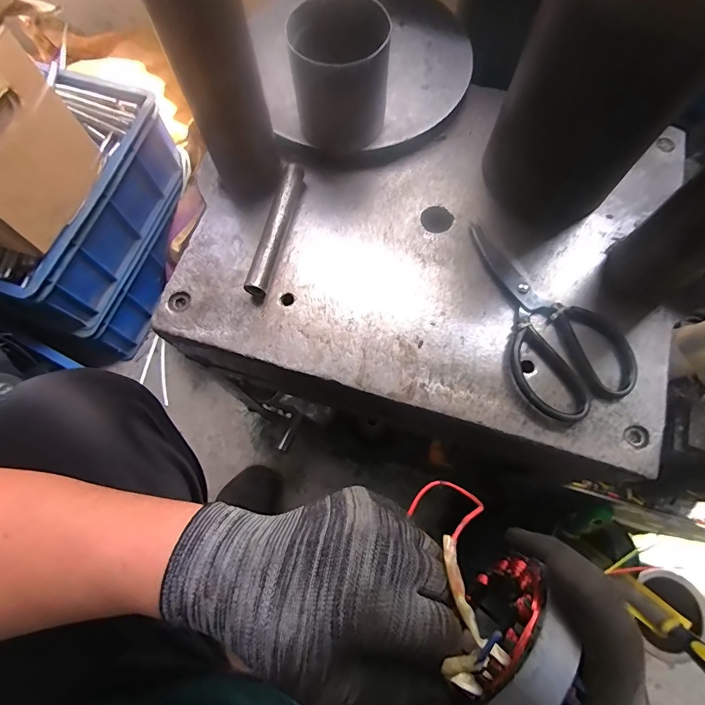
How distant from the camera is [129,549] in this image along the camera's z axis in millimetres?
219

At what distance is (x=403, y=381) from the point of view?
0.354m

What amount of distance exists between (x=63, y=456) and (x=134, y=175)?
552 millimetres

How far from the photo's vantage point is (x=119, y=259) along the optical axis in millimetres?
705

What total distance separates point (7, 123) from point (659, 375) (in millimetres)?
734

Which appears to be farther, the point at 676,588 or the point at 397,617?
the point at 676,588

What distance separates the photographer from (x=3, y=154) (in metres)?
0.475

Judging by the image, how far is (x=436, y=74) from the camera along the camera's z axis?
1.431 ft

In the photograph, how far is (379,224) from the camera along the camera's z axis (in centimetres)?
40.3

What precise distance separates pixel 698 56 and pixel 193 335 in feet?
1.369

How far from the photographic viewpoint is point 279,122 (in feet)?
1.372

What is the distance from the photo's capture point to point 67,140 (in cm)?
53.7

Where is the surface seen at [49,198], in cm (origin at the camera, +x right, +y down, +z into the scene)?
(-41.5, -21.1, 55.4)

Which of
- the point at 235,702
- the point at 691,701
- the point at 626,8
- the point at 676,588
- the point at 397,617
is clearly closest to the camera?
the point at 397,617

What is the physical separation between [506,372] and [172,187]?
28.14 inches

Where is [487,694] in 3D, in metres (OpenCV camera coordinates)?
(0.062, 0.158, 0.186)

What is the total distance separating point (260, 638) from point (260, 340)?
0.758 ft

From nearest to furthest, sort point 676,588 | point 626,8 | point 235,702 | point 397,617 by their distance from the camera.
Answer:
point 397,617, point 626,8, point 235,702, point 676,588

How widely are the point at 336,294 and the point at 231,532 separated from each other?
0.226 m

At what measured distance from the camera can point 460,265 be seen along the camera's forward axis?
388 millimetres

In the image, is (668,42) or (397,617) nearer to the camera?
(397,617)

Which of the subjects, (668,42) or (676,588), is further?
(676,588)

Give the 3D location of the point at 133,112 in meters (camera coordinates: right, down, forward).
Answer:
(-0.369, -0.405, 0.683)
